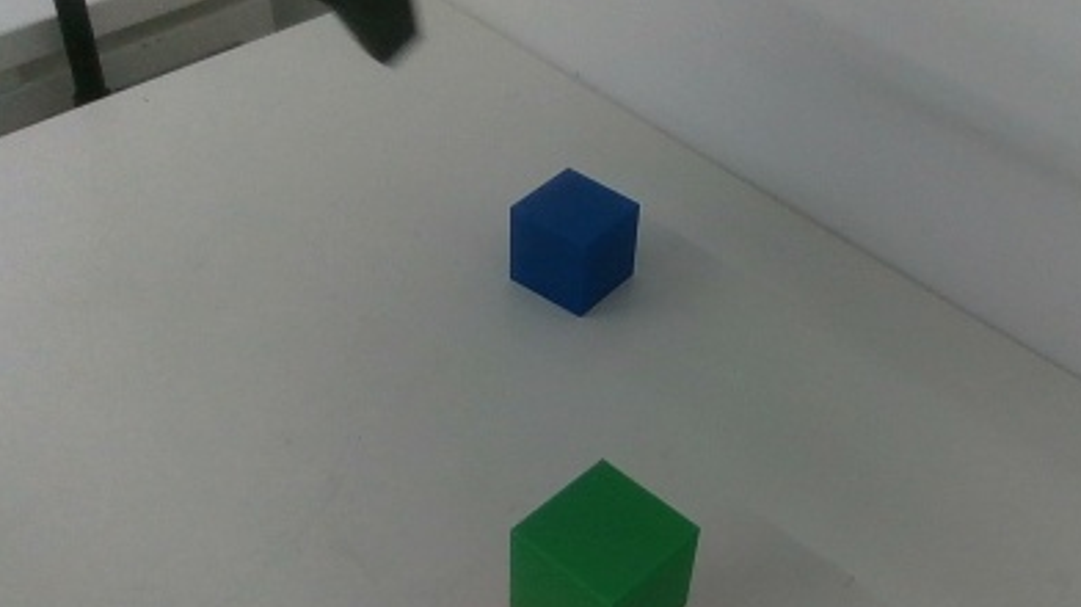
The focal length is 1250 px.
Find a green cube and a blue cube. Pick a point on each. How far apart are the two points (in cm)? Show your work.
Green cube: pixel (605, 544), depth ~ 45.0 cm
Blue cube: pixel (574, 219), depth ~ 68.1 cm
Difference across the image ~ 15.5 cm
Depth difference = 68.1 - 45.0 = 23.1 cm
Straight-line distance = sqrt(difference across the image**2 + depth difference**2) = sqrt(15.5**2 + 23.1**2) = 27.8 cm
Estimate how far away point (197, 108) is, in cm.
79.9
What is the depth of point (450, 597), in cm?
56.5
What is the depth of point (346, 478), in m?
0.605
